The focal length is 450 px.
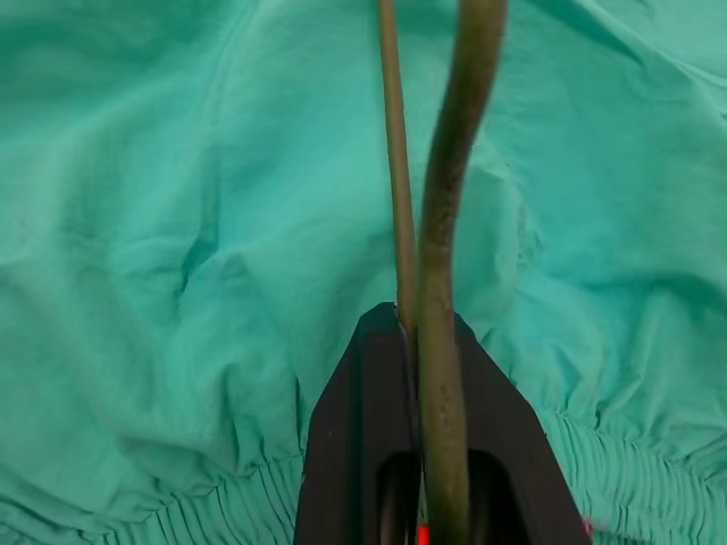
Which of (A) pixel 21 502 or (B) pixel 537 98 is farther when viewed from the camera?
(B) pixel 537 98

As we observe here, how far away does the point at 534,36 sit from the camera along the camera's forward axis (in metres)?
0.138

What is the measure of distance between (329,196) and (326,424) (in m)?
0.059

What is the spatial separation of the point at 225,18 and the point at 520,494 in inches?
5.09

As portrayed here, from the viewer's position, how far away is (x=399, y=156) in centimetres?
10.9

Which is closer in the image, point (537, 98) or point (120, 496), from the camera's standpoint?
point (120, 496)

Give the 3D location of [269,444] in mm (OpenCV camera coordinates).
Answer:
(-21, 41, 106)

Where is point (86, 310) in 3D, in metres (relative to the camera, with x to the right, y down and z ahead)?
(-0.061, 0.009, 0.100)

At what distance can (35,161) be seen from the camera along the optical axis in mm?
106

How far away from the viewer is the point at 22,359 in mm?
100

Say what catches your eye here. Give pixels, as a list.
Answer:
- wire (453,169)

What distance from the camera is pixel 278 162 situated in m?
0.115

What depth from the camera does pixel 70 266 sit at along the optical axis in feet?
0.327

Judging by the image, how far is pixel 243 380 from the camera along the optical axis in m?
0.103

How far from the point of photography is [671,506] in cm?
12.6

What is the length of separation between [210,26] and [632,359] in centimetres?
14.8

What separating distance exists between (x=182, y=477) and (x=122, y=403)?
0.90 inches
